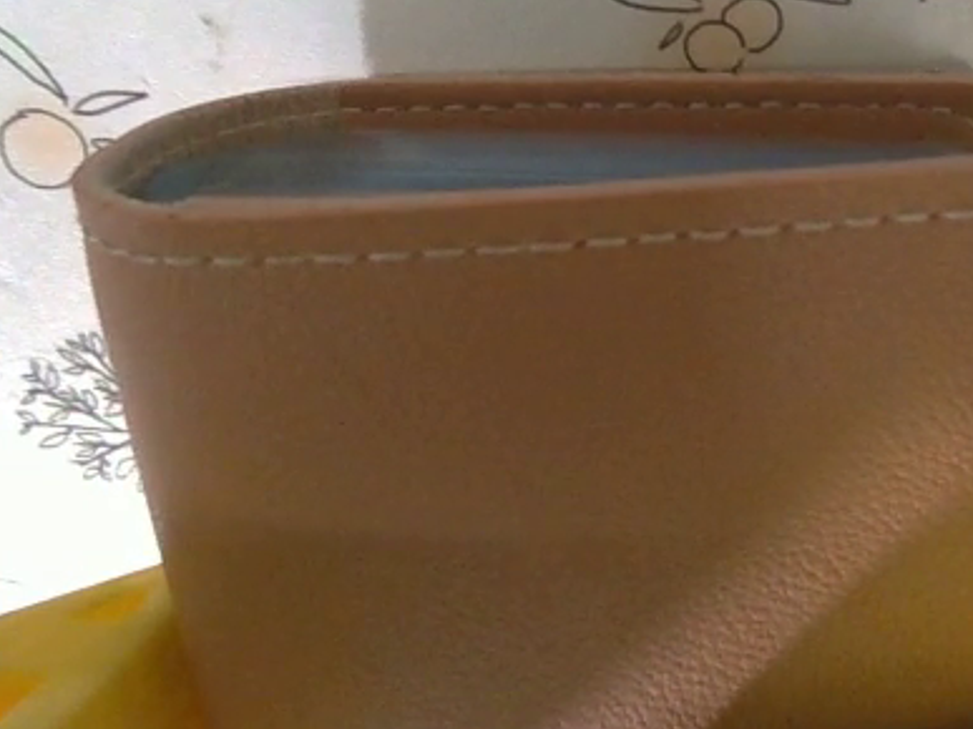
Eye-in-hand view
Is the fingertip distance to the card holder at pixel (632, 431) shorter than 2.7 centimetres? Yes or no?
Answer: No
